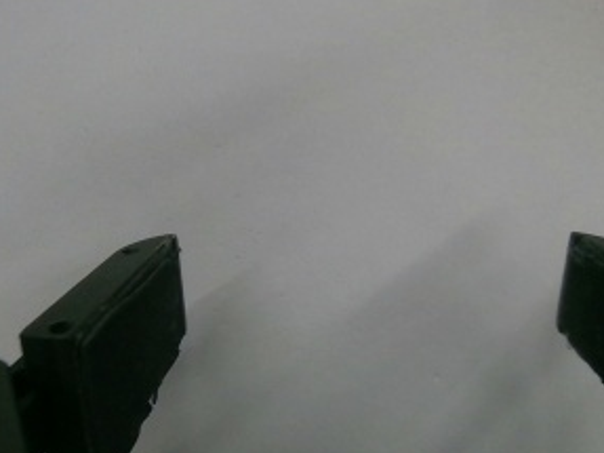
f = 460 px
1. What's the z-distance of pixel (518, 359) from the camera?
11.1 cm.
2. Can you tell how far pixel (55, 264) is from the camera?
12.2 cm.
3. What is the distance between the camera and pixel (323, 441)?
10.3 cm.
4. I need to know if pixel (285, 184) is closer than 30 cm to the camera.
Yes.
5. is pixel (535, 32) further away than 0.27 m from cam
No.
